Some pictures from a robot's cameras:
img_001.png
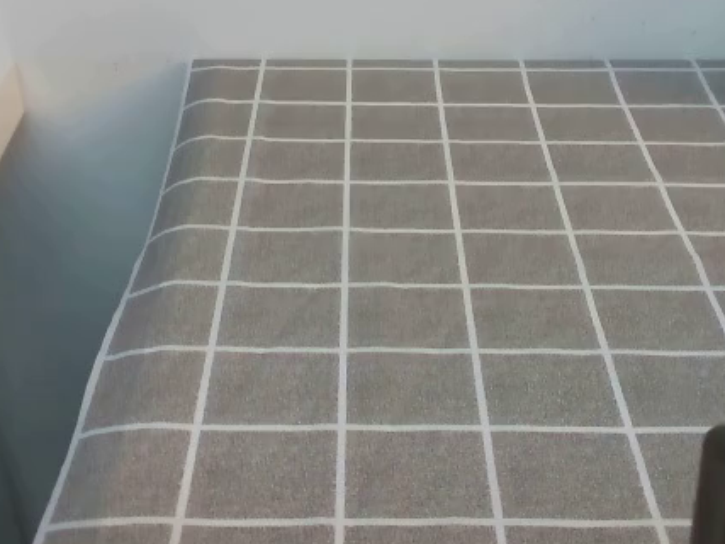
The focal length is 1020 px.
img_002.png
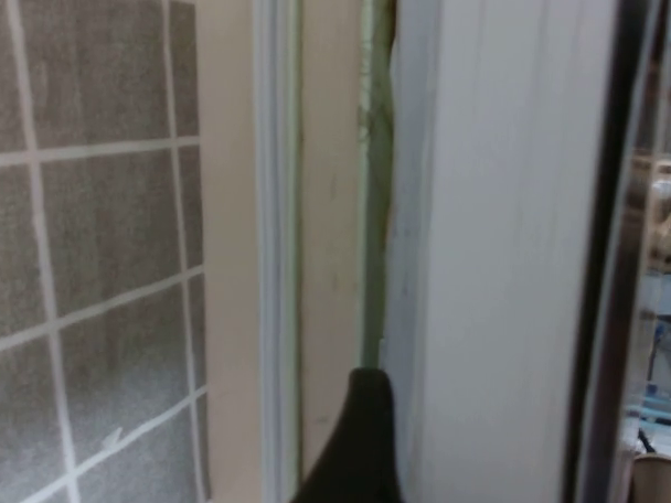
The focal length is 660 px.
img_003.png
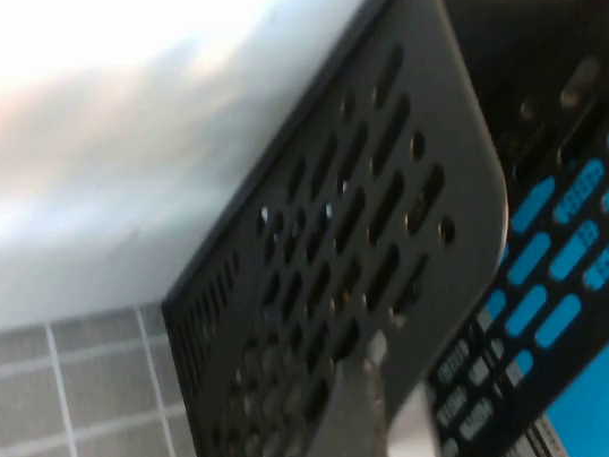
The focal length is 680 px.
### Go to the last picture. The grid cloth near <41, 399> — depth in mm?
365 mm

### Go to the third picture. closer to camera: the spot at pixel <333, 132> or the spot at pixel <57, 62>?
The spot at pixel <57, 62>

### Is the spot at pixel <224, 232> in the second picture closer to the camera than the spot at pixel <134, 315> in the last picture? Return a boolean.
True

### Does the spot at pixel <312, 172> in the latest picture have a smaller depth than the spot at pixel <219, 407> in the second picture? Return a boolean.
False

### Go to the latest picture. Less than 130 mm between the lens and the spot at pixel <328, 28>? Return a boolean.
False

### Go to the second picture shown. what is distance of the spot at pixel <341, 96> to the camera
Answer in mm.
157 mm

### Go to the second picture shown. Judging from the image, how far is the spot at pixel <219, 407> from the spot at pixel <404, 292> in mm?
81 mm

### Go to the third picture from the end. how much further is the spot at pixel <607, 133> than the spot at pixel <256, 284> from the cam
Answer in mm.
93 mm

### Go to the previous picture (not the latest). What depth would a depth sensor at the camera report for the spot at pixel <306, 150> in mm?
163 mm

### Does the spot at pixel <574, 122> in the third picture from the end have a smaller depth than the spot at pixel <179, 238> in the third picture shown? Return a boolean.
False

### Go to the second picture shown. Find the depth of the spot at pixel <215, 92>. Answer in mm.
196 mm

